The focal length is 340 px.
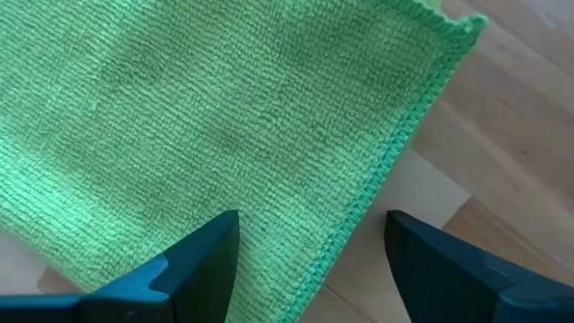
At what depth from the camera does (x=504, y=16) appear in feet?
0.333

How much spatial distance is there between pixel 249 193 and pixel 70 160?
0.216 ft

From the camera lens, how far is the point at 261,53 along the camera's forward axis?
4.42 inches

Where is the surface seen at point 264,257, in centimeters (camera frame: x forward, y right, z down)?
(10.8, -0.7, 3.1)

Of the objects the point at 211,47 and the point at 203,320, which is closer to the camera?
the point at 203,320

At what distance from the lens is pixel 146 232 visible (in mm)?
112

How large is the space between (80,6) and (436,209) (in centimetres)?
14.0

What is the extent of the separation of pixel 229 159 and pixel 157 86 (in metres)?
0.036

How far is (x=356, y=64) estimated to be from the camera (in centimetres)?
10.8

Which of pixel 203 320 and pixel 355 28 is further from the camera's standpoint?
pixel 355 28

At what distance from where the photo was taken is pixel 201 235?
84 mm

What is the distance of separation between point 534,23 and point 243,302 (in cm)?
12.2

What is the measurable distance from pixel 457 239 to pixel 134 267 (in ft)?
0.321

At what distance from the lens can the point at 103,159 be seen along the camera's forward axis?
116mm

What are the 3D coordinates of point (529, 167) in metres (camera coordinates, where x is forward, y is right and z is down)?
(0.101, 0.072, 0.002)

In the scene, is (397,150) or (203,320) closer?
(203,320)

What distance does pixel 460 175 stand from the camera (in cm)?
10.5

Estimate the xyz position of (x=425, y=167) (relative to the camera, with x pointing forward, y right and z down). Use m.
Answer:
(0.107, 0.043, 0.002)

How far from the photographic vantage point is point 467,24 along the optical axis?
0.099 meters

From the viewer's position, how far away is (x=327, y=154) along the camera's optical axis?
0.108 meters

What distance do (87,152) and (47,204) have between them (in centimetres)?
2.2
